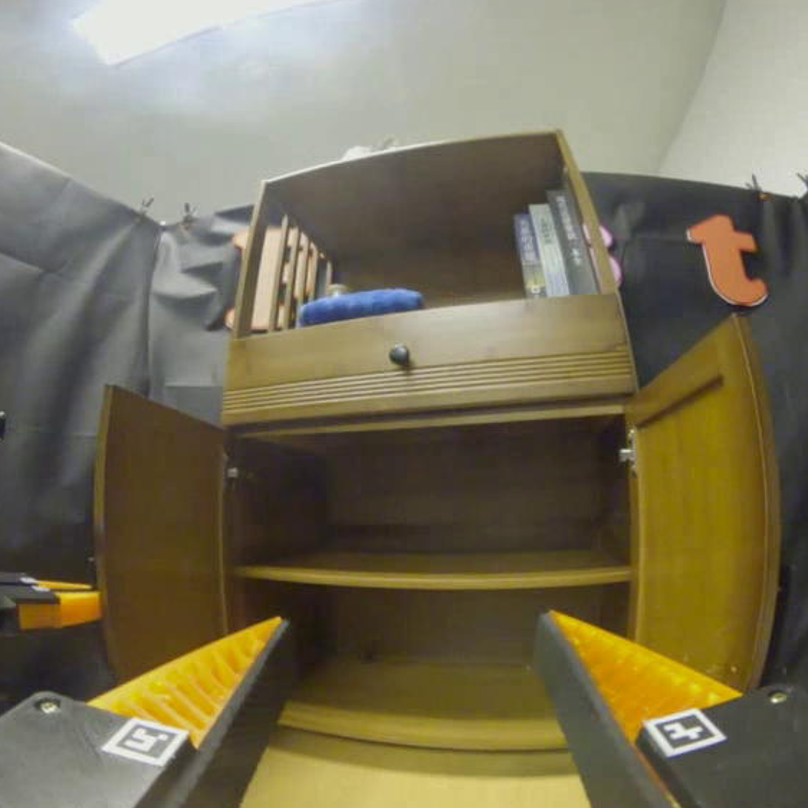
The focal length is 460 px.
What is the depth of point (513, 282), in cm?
104.2
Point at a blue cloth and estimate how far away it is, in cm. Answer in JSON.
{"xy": [357, 308], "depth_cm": 68.4}
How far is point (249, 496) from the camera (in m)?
0.72
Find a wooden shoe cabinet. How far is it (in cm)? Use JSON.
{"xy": [427, 364], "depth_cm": 61.0}
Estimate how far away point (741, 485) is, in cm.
25.1
